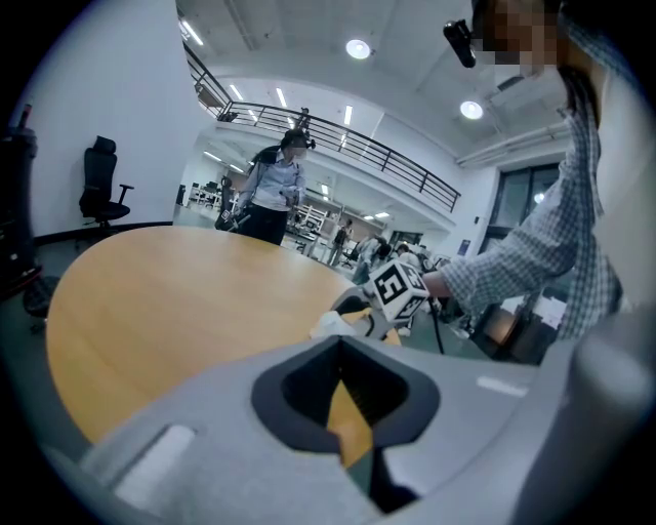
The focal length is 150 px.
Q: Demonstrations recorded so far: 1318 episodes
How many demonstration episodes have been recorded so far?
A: So far, 1318 episodes have been recorded.
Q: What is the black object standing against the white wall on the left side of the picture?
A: It is a black office chair.
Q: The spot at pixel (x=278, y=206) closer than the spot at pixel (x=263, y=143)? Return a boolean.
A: true
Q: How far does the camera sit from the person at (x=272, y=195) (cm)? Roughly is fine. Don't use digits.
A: one hundred fifteen centimetres
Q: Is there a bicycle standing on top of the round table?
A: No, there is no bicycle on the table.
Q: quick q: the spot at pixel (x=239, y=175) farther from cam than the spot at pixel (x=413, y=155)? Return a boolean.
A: true
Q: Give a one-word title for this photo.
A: Workspace
